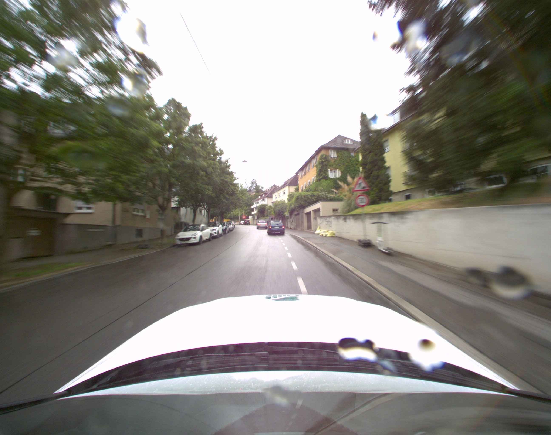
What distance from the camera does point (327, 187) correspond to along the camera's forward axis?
2968 cm

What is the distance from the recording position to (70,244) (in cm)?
1176

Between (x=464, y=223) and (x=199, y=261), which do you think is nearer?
(x=464, y=223)

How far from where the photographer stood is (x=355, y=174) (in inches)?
1342

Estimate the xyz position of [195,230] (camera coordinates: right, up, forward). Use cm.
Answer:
(-607, -104, 1486)

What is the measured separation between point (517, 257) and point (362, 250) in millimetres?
4695

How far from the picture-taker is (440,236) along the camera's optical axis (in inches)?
221

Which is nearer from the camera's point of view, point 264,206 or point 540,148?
point 540,148

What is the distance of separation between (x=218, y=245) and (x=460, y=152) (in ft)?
38.9

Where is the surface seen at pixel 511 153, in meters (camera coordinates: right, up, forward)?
(4.47, 1.19, 3.97)

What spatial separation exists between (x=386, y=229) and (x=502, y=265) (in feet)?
14.1

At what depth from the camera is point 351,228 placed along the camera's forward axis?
11931 mm

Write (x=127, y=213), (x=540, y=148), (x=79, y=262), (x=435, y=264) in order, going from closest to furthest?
(x=540, y=148) < (x=435, y=264) < (x=79, y=262) < (x=127, y=213)

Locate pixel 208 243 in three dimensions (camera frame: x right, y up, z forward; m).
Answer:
(-5.10, -1.89, 14.74)

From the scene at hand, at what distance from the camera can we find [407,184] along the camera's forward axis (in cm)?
678

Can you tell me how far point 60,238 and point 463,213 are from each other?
1821cm

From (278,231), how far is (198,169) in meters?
9.72

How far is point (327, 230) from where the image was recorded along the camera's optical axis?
16.7 m

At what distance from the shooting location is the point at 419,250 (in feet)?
21.2

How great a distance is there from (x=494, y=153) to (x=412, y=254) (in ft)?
12.0

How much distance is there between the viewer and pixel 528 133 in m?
4.24

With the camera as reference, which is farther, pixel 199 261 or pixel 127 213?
pixel 127 213

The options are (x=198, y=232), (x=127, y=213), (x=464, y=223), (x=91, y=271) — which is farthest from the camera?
(x=127, y=213)
